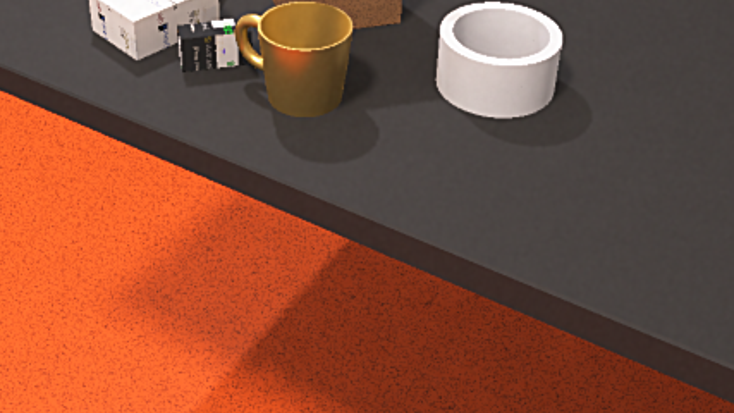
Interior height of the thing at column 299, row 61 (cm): 5.9
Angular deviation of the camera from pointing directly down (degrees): 50
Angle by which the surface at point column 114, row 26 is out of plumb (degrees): 0
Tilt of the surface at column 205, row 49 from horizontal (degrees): 90
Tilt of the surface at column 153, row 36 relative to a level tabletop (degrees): 90
